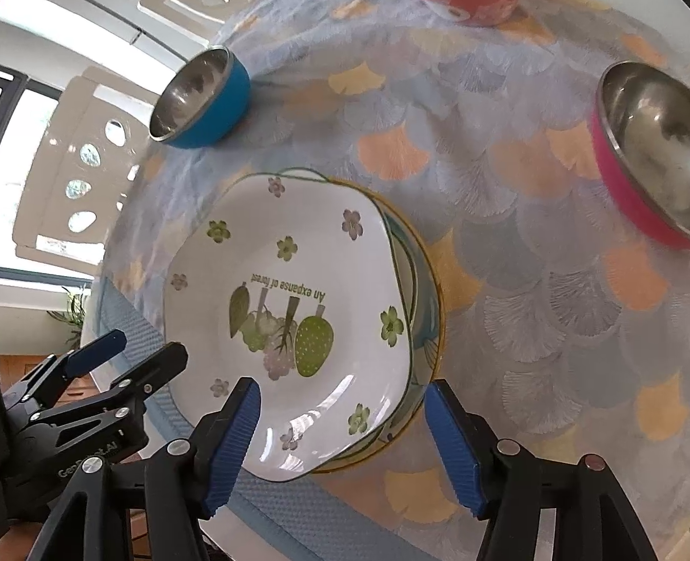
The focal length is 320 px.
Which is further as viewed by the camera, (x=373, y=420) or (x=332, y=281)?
(x=332, y=281)

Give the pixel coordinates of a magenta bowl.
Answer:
(664,155)

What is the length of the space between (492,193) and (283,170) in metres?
0.151

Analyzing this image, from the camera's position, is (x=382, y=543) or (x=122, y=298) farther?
(x=122, y=298)

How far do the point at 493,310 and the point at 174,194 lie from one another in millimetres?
318

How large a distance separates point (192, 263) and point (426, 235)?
157 millimetres

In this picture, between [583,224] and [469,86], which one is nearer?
[583,224]

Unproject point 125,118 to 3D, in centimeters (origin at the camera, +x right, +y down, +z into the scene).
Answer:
(-38.4, -29.7, 41.1)

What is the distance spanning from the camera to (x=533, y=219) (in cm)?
15.3

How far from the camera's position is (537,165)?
0.154m

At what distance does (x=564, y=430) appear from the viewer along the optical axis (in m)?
0.128

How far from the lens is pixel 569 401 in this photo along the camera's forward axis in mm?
130

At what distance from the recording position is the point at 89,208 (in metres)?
0.427

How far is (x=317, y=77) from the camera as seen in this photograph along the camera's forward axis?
0.770ft

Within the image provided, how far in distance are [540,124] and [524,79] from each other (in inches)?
1.59

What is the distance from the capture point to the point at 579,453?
0.120m

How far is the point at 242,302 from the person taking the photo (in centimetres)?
21.6

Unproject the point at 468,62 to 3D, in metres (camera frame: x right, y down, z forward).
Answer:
(0.090, -0.160, 0.179)
